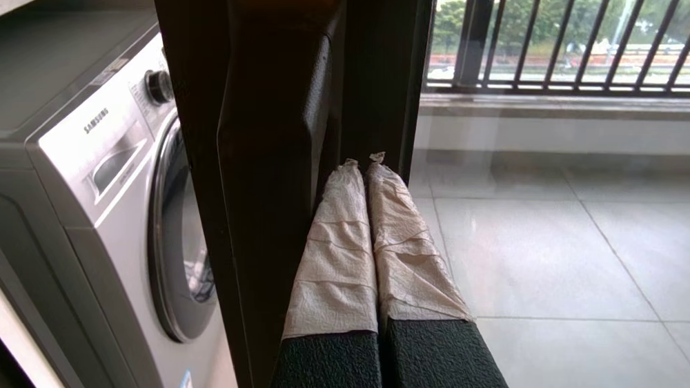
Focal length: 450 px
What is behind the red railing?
The railing is black rather than red, and there is greenery behind it.

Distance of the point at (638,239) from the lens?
around 171.4 cm

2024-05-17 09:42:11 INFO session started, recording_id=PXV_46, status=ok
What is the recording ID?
The recording ID is PXV_46.

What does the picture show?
Two gripper fingers with tape-wrapped tips are at a dark door frame, with a Samsung washing machine on the left and a tiled floor and a railing on the right.

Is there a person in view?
No, nobody is in view.

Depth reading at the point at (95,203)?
around 55.8 cm

